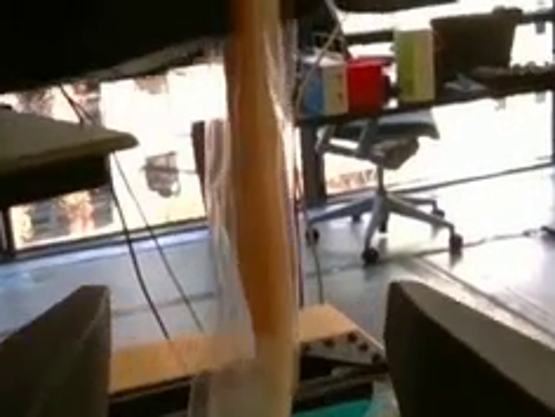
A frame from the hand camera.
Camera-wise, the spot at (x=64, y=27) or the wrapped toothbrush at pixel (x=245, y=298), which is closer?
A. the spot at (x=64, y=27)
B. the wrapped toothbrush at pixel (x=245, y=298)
B
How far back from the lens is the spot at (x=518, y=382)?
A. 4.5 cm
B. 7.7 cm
B
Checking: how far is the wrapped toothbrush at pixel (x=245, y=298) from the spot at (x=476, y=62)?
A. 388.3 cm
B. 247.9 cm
B
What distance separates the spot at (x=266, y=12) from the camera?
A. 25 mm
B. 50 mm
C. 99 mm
C
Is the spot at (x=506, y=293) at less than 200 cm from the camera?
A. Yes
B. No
B
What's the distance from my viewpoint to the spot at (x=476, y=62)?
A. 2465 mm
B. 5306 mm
A
